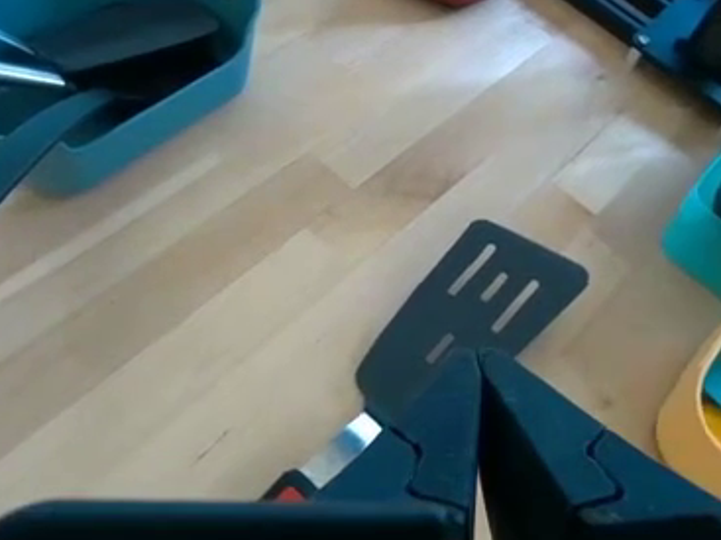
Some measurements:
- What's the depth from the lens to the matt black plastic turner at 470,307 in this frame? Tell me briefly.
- Around 404 mm.
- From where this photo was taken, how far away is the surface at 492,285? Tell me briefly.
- It's roughly 407 mm from the lens.
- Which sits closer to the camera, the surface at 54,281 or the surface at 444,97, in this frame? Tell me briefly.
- the surface at 54,281
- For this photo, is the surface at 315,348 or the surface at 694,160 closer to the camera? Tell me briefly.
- The nearer one is the surface at 315,348.
